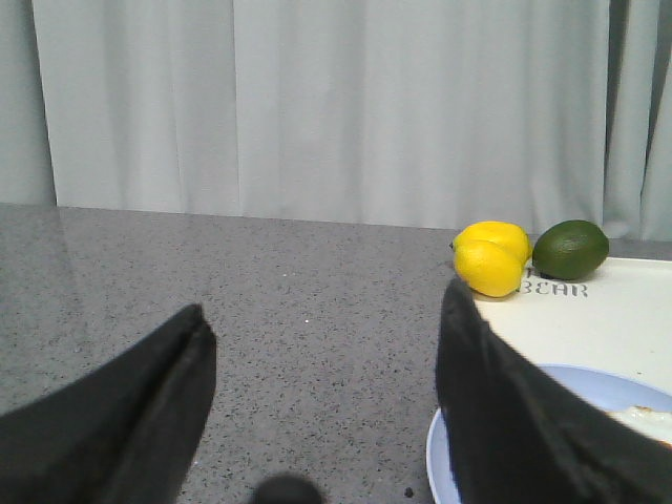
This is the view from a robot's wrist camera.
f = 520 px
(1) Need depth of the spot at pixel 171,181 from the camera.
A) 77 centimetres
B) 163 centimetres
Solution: A)
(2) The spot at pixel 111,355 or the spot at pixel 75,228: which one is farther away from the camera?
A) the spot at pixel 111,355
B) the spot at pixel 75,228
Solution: B)
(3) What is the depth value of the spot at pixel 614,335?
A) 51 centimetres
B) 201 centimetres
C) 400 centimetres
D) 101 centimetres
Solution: A)
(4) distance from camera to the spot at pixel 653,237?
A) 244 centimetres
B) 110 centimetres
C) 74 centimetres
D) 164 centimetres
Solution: C)
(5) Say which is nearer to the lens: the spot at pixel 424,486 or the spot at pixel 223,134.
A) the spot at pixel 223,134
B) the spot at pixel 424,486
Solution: B)
